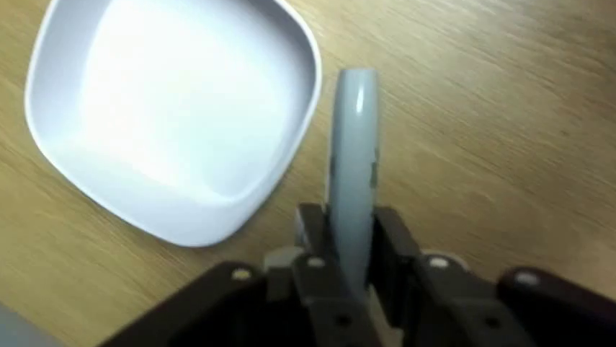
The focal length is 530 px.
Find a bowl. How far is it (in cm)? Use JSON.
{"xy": [179, 90], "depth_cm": 38.5}
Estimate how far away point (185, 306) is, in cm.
10.8
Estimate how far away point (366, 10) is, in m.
0.338
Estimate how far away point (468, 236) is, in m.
0.361
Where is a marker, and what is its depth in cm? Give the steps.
Pixel: (354, 141)
Edge pixels: (328, 182), (375, 184)
Apparent size = √((375 - 328)² + (184 - 182)²) = 47 px
Physical size ≈ 1.3 cm
Depth = focal length × physical size / apparent size = 530 × 1.3 / 47 = 14.7 cm
